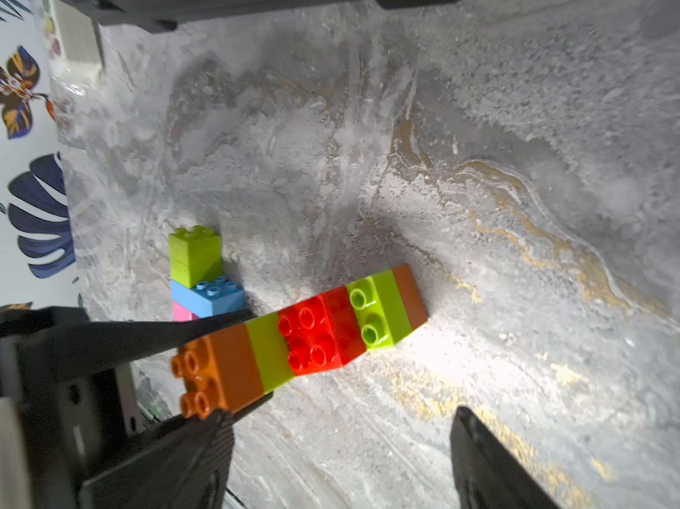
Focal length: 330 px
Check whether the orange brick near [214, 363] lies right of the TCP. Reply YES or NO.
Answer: NO.
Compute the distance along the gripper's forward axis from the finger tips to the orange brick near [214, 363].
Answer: Approximately 39 mm.
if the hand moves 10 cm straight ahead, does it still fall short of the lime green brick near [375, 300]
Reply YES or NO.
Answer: NO.
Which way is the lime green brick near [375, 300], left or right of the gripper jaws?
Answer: Right.
